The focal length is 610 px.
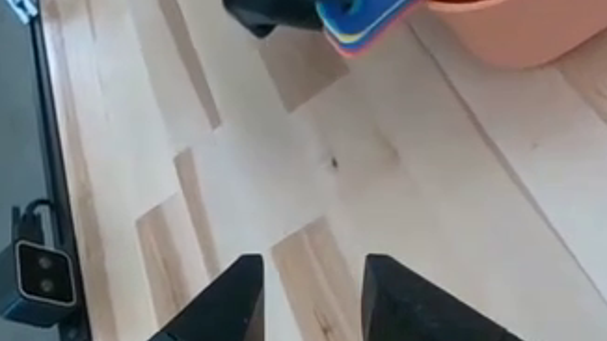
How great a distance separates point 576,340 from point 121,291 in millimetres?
270

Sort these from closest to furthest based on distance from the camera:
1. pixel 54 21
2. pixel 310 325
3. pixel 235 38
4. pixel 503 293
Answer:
pixel 503 293 < pixel 310 325 < pixel 235 38 < pixel 54 21

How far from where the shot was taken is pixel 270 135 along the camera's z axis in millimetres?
380

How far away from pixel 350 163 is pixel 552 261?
0.386 ft

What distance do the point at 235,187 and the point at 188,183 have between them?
1.53 inches

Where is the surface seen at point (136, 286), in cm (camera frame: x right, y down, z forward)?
(-10.9, 7.6, 38.6)

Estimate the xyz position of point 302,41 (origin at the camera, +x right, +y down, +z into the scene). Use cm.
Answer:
(-0.1, -8.4, 39.7)

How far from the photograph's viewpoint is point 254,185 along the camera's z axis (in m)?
0.371

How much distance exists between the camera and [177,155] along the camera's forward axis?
0.414 meters

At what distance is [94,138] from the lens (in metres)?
0.468

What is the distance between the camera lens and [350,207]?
0.332m

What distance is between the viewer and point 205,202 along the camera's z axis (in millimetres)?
386

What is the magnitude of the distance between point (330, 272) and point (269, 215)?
0.056 meters

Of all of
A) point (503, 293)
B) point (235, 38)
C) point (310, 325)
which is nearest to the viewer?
point (503, 293)

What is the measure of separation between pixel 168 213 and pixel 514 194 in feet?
0.714

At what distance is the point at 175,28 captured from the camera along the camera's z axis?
0.470 meters

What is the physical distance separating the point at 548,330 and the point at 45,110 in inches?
17.15

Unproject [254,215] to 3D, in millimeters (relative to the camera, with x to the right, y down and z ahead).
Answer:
(-30, 27, 362)

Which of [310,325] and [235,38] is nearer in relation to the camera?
[310,325]

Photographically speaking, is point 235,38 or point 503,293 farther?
point 235,38

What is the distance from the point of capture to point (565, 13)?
0.276m

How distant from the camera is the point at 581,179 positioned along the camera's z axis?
11.05 inches
